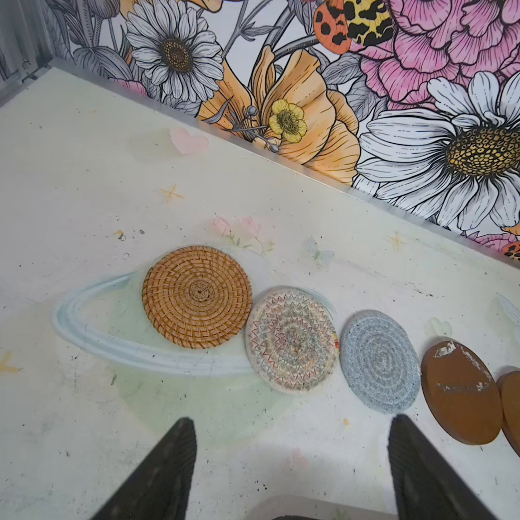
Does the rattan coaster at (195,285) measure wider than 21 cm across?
No
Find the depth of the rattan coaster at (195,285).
Roughly 317 mm from the viewpoint.
